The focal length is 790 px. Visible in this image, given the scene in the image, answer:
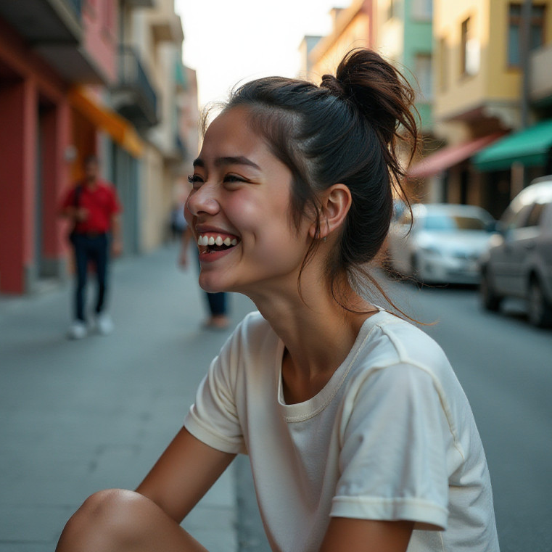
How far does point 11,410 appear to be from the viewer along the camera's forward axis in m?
5.22

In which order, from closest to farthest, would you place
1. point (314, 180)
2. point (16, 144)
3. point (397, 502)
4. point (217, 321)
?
1. point (397, 502)
2. point (314, 180)
3. point (217, 321)
4. point (16, 144)

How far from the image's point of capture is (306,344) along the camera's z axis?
193 cm

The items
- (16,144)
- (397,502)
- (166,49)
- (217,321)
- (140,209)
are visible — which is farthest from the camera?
(166,49)

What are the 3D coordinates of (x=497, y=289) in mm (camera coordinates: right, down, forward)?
(3223, 189, 11410)

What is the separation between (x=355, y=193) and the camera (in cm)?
186

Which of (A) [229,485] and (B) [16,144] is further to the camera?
(B) [16,144]

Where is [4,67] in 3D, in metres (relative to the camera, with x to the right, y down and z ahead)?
(-4.06, -3.12, 11.73)

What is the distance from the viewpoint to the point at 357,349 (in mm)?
1689

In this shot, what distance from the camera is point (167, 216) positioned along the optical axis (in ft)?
153

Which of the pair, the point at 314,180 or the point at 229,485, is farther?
the point at 229,485

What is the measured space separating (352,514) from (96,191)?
780cm

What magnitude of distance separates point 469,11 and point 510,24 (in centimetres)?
188

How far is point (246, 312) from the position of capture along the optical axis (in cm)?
1120

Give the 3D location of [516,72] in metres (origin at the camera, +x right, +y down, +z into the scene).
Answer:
(6.91, -5.85, 22.59)

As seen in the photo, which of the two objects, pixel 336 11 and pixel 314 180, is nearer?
pixel 314 180

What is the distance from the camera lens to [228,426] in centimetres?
213

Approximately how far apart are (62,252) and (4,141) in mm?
3193

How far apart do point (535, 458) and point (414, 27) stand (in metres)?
31.0

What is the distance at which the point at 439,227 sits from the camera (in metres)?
15.9

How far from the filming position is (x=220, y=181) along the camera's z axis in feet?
5.98

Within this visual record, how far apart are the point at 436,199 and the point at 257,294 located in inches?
1165

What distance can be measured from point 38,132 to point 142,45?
44.6 feet
